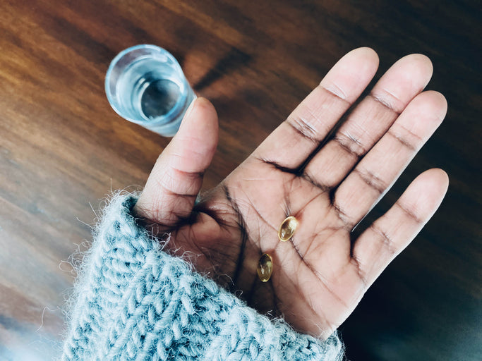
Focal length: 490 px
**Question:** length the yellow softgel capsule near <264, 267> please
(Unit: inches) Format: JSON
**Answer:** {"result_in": 0.5}

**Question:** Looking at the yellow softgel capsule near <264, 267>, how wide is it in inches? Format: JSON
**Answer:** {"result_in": 0.3}

